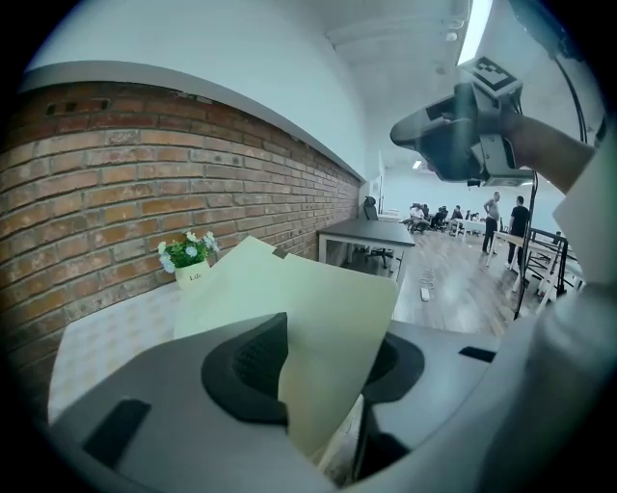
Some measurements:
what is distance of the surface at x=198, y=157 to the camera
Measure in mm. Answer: About 412mm from the camera.
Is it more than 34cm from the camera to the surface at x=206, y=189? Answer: Yes.
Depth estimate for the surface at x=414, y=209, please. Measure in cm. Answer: Maybe 433.6cm.
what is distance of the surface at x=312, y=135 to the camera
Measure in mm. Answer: Roughly 779mm.
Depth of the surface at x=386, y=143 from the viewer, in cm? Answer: It's about 214.5cm away.
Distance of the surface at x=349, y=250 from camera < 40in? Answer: No.
